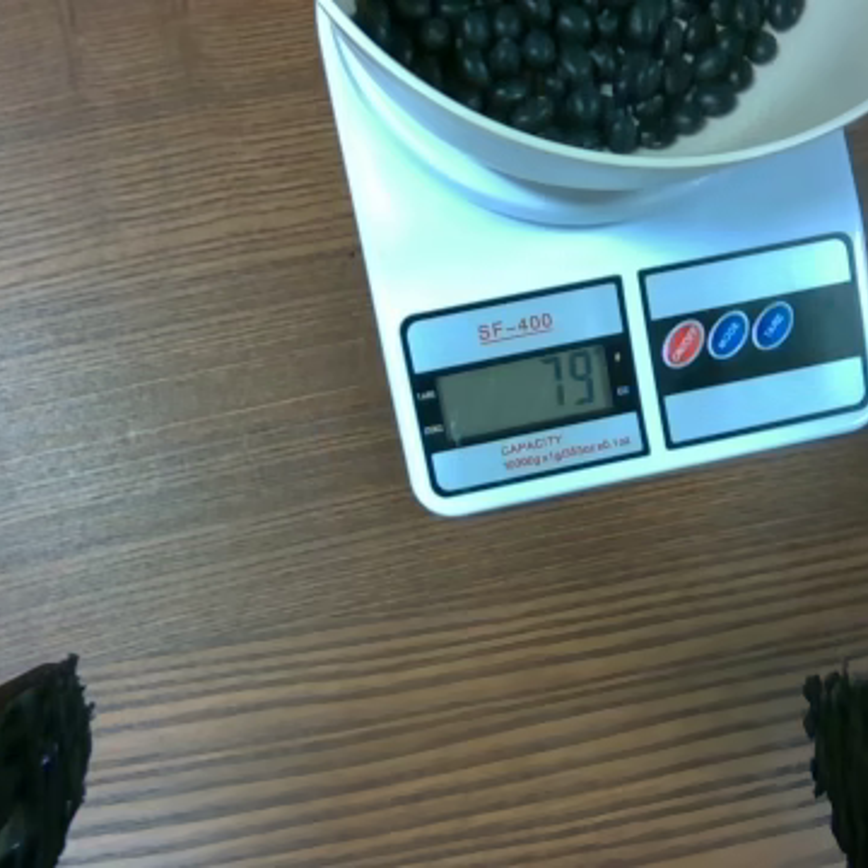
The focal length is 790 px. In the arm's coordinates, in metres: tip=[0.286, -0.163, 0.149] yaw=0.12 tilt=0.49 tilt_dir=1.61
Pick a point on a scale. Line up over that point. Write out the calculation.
Scale: at (775, 403)
Spot straight below the gripper: (444, 554)
Offset right in the picture ~ 0.102 m
Offset up in the picture ~ 0.049 m
Picture right, in the arm's axes = (cos(yaw), sin(yaw)) = (cos(0.12), sin(0.12)) = (0.993, 0.120)
Picture up, in the arm's axes = (-sin(yaw), cos(yaw)) = (-0.120, 0.993)
Move = offset right * picture right + offset up * picture up = 0.102 * (0.993, 0.120) + 0.049 * (-0.120, 0.993) = (0.095, 0.061) m
Goal = tip + move = (0.286, -0.163) + (0.095, 0.061) = (0.381, -0.102) m
Distance to move = sqrt(0.095**2 + 0.061**2) = 0.113 m
Lined up before moving (within 0.02 m)? 0.113 >= 0.02, so no
